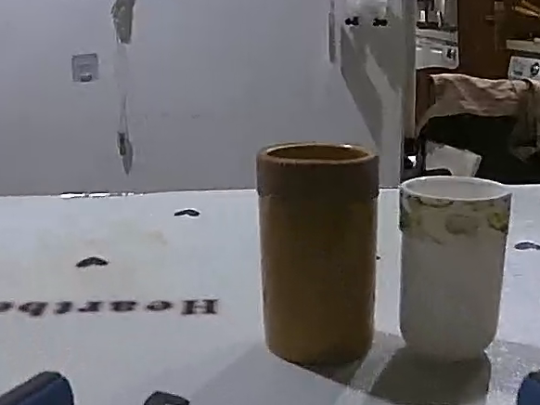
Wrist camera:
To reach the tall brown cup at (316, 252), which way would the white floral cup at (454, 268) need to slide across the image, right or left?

Left

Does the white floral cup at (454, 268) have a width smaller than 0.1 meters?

Yes

